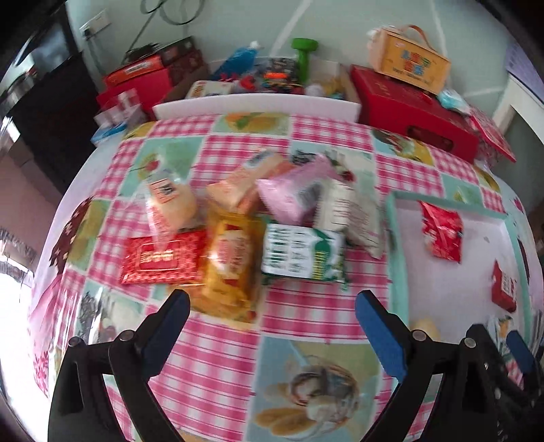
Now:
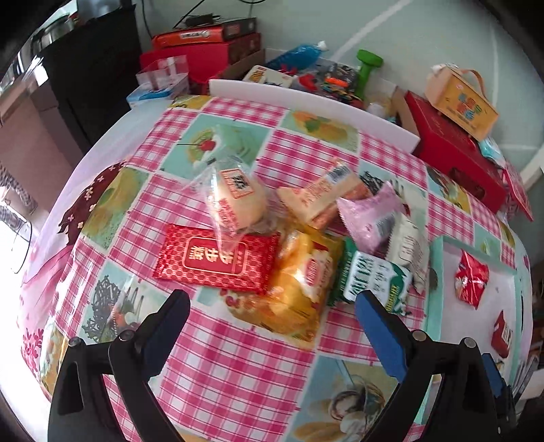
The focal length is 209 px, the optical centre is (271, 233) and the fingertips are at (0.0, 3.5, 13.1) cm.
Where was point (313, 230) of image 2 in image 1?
[233, 215]
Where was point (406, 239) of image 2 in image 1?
[338, 202]
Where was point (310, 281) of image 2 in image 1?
[222, 259]
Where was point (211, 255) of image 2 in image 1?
[156, 256]
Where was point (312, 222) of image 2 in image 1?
[236, 209]
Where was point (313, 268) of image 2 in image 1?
[224, 247]
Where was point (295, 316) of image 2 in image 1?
[219, 295]
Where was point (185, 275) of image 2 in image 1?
[139, 277]
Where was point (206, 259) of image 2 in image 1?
[153, 260]
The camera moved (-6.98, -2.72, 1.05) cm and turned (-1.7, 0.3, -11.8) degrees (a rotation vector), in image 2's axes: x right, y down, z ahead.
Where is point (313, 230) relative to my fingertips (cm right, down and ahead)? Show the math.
In image 1: (233, 215)
Lens distortion: small
Corrected for the turn = (233, 215) rotated by (1.7, -0.3, 11.8) degrees = (237, 201)
Disparity in x = 237 - 313 = -76 px
Pixels from centre = 237 - 271 = -34 px
Depth = (focal length × move right - pixels from centre × move ahead) / disparity = (209 × (-6.98) - (-34) × 1.05) / (-76) = (-1458.82 - (-35.7)) / (-76) = -1423.12 / (-76) = 18.7 cm
Right of the camera = (x - centre x) × depth / focal length = (313 - 271) × 18.7 / 209 = 3.8 cm
Down from the camera = (y - centre y) × depth / focal length = (230 - 233) × 18.7 / 209 = -0.3 cm
From the fingertips = (right, down, depth) - fingertips = (3.8, -0.3, 18.7) - (0.0, 3.5, 13.1) = (3.8, -3.8, 5.6) cm
Between the fingers? no
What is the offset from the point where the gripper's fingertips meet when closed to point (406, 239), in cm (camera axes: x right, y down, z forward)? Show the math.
In image 1: (338, 202)
Lens distortion: too large to triangulate
Estimated depth ≈ 18.4 cm
Right of the camera ≈ 14.1 cm
Down from the camera ≈ 0.6 cm
From the fingertips = (right, down, depth) - fingertips = (14.1, 0.6, 18.4) - (0.0, 3.5, 13.1) = (14.1, -2.9, 5.3) cm
Between the fingers? no
